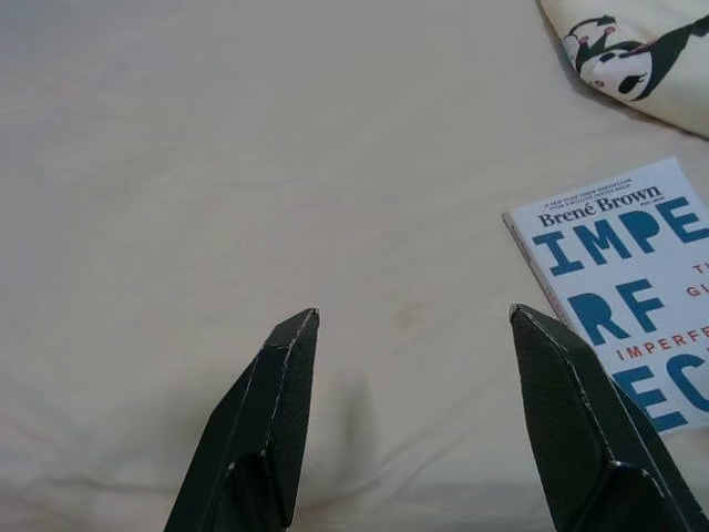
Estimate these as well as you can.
Operator: What is the distance between pixel (653, 371) and the book seen at (630, 278), measured point to point in cm?
Robot: That's roughly 7.3cm.
Operator: camera to the book seen at (630, 278) distance pls
Report lengths in cm.
Robot: 32.9cm.
Operator: For pixel (61, 231) and pixel (357, 449), whose distance to the camera is larger?
Robot: My answer is pixel (61, 231).
Operator: Range to pixel (302, 176) in cm?
Robot: Its depth is about 38.2cm.
Operator: Estimate the distance from the camera to pixel (653, 371). Report lengths in cm.
Robot: I'd say 28.7cm.
